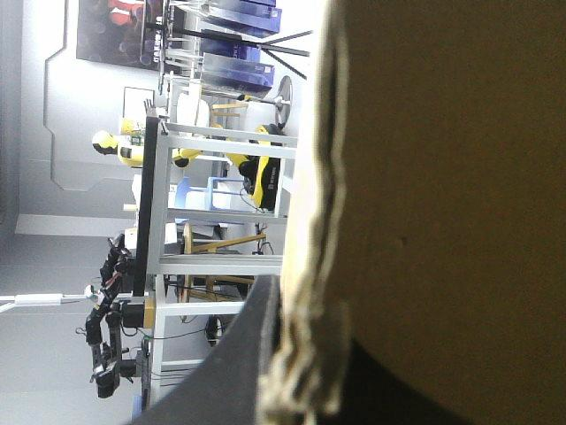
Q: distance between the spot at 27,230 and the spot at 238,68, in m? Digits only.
4.00
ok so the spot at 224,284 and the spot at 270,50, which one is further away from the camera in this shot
spot at 224,284
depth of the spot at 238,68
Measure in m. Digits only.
2.28
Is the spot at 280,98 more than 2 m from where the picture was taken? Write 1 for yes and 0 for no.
1
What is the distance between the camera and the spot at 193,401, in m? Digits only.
0.06
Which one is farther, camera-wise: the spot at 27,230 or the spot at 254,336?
spot at 27,230
